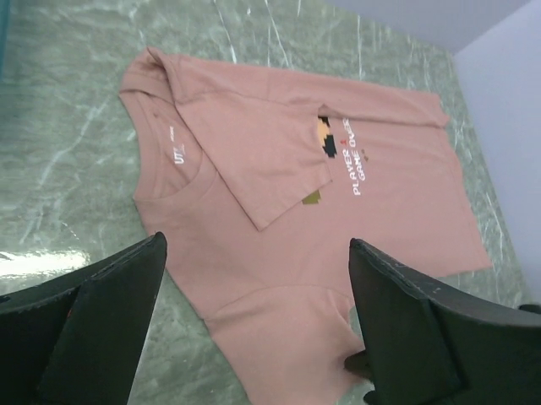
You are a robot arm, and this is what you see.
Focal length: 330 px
What is the depth value of the surface at 255,255? In cm, please. Roughly is fine. Write numbers in words.
forty-one centimetres

Need depth of the surface at 254,338 from the camera. In cm, please. Roughly is fine. Write numbers in words.
thirty-eight centimetres

If I drew a straight line from the surface at 43,217 to the surface at 292,321, how long would it be? In cm, please. Roughly is fine. Write numbers in words.
thirty centimetres

What's the camera depth reading for the surface at 254,305? In cm, please. Roughly is fine. Write numbers in words.
thirty-nine centimetres

What depth would a depth sensor at the camera report for the surface at 193,200? In cm, please. Roughly is fine. Write numbers in words.
thirty-nine centimetres

